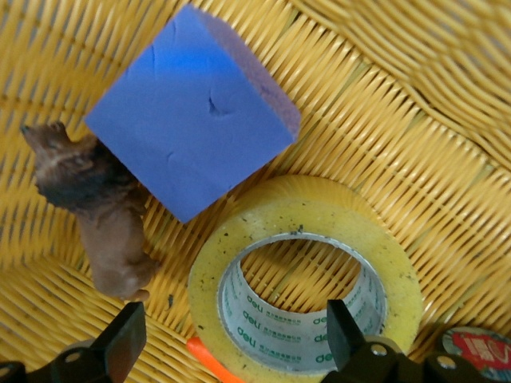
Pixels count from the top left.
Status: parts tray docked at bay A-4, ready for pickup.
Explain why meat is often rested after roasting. Resting lets the juices settle back through the meat, so less runs out when it is carved.
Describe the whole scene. A blue block, a brown animal figurine with a dark mane and a roll of yellowish tape lie on a yellow woven surface. An orange item pokes out beside the tape, and part of a round red-and-dark object shows at the lower right. Black gripper fingers reach in from the bottom edge.
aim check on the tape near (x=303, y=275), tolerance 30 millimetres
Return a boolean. False
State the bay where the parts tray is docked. The parts tray is docked at bay A-4.
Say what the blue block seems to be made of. The blue block seems to be made of foam.
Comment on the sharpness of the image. Slightly soft and grainy
